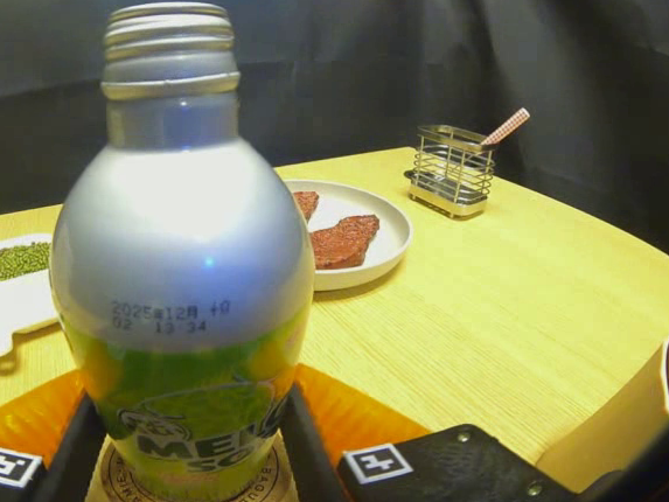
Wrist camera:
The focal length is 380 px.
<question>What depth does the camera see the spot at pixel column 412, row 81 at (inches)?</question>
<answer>approx. 30.2 inches</answer>
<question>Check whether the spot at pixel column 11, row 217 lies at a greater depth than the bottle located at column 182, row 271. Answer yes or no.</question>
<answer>yes</answer>
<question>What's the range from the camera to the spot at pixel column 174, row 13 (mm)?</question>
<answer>approx. 57 millimeters</answer>
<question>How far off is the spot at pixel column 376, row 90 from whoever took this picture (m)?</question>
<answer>approx. 0.710 meters</answer>
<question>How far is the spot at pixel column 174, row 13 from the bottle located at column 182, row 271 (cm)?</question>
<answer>approx. 5.9 centimeters</answer>
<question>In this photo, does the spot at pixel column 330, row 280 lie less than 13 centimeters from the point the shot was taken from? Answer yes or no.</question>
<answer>no</answer>
